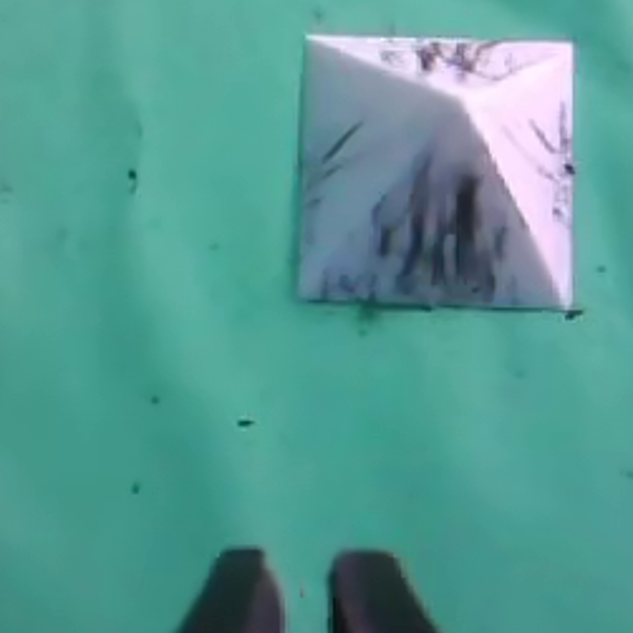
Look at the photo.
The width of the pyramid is 0.061 m.
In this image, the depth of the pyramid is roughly 0.276 m.
